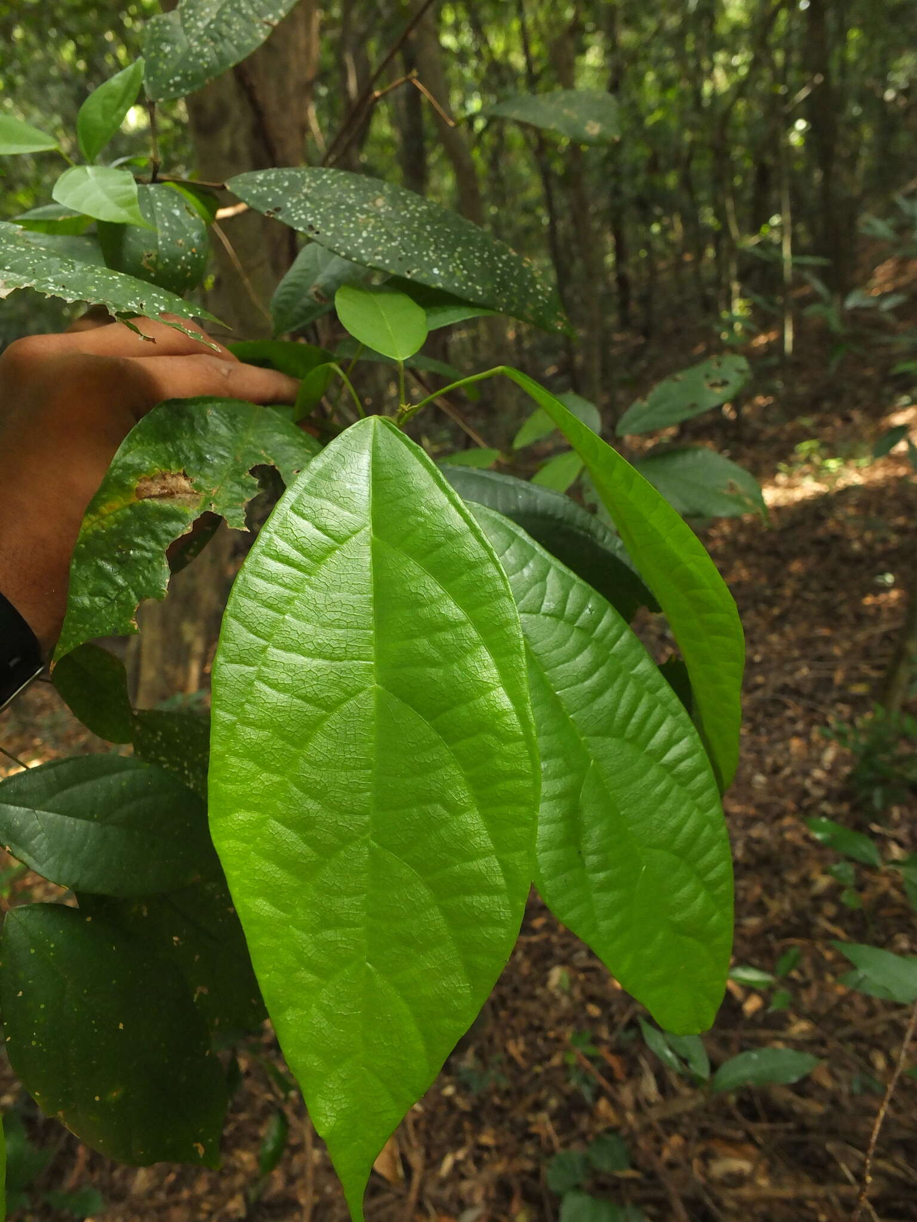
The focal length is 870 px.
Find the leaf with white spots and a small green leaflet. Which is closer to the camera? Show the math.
Leaf with white spots: pixel (401, 238), depth ≈ 29.5 cm
Small green leaflet: pixel (621, 797), depth ≈ 21.2 cm
Depths: 21.2 < 29.5
Closer to the camera: small green leaflet
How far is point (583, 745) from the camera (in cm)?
21.3
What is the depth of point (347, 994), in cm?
15.6
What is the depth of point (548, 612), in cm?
22.3
